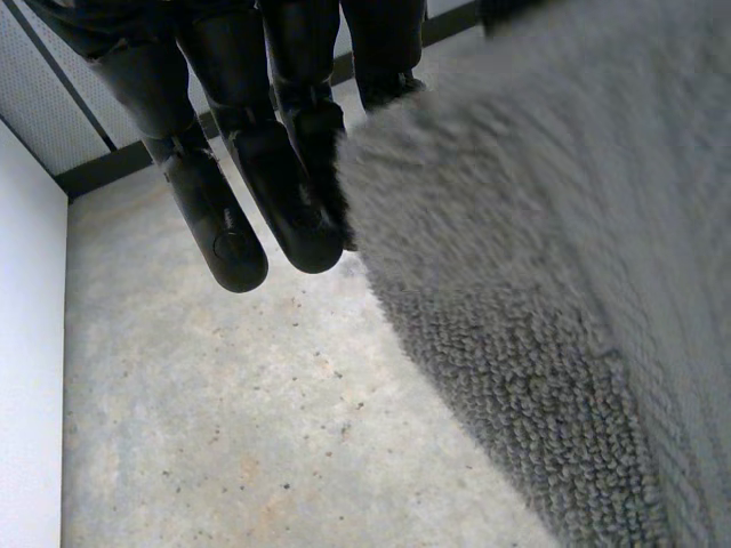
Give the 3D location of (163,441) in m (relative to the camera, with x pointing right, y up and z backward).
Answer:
(-0.298, -0.240, -0.654)

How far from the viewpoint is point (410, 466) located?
55.7 cm

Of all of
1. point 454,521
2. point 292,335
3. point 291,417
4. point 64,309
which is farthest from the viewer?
point 64,309

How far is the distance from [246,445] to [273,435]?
41 millimetres

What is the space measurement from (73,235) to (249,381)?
2.163 feet

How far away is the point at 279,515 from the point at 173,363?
1.054 ft

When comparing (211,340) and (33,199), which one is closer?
(211,340)

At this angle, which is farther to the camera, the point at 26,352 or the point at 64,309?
the point at 64,309

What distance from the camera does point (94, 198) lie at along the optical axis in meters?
1.107

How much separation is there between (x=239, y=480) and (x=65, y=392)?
38.4 cm

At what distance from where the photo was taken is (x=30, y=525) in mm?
564

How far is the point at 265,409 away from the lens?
0.647 meters

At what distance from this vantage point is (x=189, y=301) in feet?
2.677

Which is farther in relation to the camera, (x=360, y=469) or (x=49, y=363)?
(x=49, y=363)

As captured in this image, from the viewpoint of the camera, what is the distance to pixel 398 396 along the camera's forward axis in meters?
0.612

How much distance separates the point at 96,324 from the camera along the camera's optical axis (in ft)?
2.743

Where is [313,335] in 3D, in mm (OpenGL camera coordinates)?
(-84, -90, -708)

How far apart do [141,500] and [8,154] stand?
81.1 cm

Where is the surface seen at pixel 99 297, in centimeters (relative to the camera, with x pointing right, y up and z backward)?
(-52.7, -3.9, -88.0)

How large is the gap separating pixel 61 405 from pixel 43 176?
0.625 metres

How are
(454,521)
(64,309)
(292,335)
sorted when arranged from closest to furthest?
(454,521) < (292,335) < (64,309)

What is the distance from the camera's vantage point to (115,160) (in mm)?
1087

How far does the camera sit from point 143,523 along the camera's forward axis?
583 millimetres
